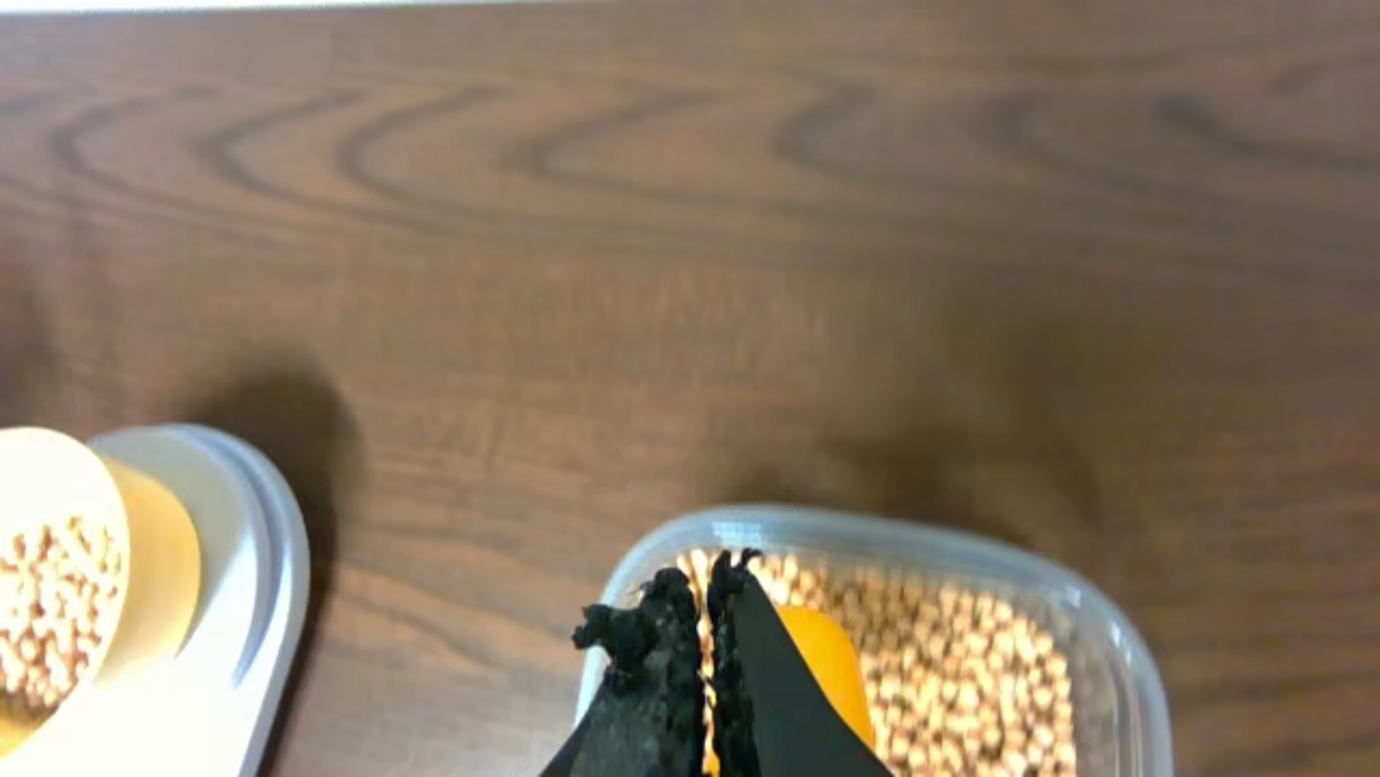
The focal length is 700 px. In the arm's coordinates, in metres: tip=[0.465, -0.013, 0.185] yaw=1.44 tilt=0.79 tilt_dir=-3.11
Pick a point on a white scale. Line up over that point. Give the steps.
White scale: at (180, 724)
Where the gripper would land: (765, 642)
Offset right in the image ≈ -0.228 m
Offset up in the image ≈ -0.032 m
Image right, in the arm's axes = (cos(yaw), sin(yaw)) = (cos(1.44), sin(1.44)) = (0.130, 0.991)
Image up, in the arm's axes = (-sin(yaw), cos(yaw)) = (-0.991, 0.130)
Move = offset right * image right + offset up * image up = -0.228 * (0.130, 0.991) + (-0.032) * (-0.991, 0.130) = (0.002, -0.230) m
New position = tip + move = (0.465, -0.013) + (0.002, -0.230) = (0.467, -0.243) m
Distance to move = sqrt(0.002^2 + (-0.230)^2) = 0.230 m
Lined up already (within 0.02 m)? 0.230 >= 0.02, so no
